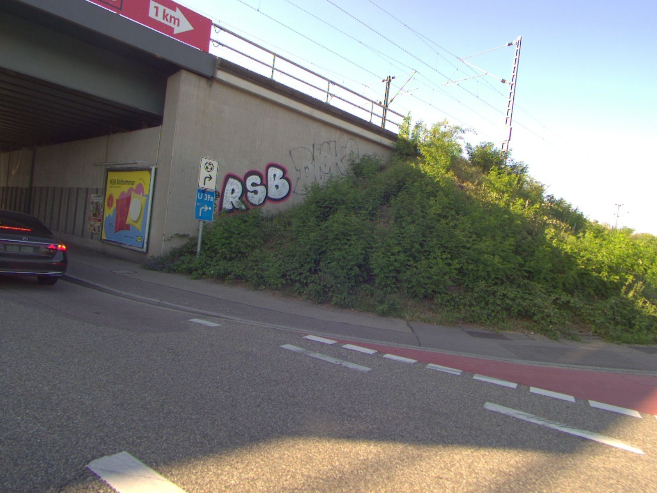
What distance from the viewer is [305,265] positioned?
1093cm

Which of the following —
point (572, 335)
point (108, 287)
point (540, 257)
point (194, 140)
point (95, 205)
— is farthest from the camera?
point (95, 205)

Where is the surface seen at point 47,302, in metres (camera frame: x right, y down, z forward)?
(-4.96, 0.96, 7.44)

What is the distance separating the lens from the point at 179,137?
13.2m

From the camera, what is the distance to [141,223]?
13.9 meters

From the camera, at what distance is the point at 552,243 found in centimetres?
1145

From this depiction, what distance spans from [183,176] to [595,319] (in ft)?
40.7

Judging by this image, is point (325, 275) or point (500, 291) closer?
point (325, 275)

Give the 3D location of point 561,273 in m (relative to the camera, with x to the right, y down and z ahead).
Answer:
(6.78, 0.76, 11.38)

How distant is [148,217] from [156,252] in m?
1.16

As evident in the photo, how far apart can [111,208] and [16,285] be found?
7.21m

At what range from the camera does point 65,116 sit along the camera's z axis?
16.8 m

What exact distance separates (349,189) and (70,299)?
8.41 m

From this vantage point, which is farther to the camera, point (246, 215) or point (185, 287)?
point (246, 215)

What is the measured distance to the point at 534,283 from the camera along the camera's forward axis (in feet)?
34.4

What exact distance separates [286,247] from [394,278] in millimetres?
3992

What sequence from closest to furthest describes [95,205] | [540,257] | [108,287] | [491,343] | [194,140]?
[491,343] < [108,287] < [540,257] < [194,140] < [95,205]

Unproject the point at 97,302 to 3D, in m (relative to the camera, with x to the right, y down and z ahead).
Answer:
(-4.47, 1.05, 8.11)

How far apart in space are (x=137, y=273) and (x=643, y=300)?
1369 centimetres

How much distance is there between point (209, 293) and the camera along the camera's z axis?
9.68 meters

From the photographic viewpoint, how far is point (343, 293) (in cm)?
989

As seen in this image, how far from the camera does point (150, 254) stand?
13569mm

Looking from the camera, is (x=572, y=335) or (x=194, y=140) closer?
(x=572, y=335)
